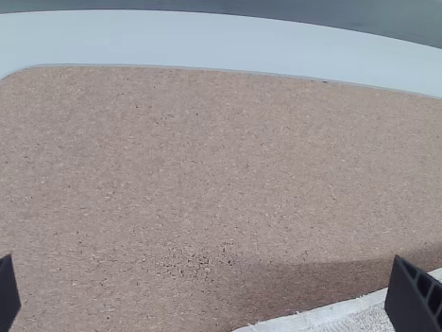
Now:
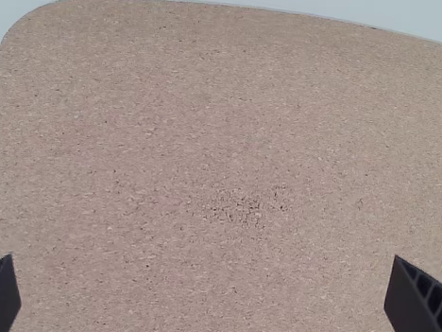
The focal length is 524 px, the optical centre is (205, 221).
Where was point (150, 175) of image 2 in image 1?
[109, 236]
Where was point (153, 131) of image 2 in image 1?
[112, 194]
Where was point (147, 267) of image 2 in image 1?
[108, 318]
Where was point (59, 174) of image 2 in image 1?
[28, 236]
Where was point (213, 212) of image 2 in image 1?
[166, 268]
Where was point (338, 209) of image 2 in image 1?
[284, 261]
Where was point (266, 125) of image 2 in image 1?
[216, 185]
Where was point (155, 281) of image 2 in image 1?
[115, 331]
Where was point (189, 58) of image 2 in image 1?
[144, 123]
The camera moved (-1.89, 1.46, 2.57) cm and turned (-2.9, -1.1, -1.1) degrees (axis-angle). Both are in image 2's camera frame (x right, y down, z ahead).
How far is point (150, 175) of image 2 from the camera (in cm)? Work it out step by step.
In image 1: (109, 236)
Lens distortion: small
With the camera's turn undone = (109, 236) rotated by (2.9, 1.1, 1.1) degrees = (119, 208)
Disparity in y = 208 - 175 = 33 px
Pixels from centre = 208 - 221 = -13 px
Depth = (focal length * move down - pixels from centre * move ahead) / disparity = (524 * 1.46 - (-13) * 2.57) / 33 = (765.04 - (-33.41)) / 33 = 798.45 / 33 = 24.2 cm
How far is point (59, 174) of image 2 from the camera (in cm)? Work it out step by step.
In image 1: (28, 236)
Lens distortion: too large to triangulate
Estimated depth ~ 23.6 cm
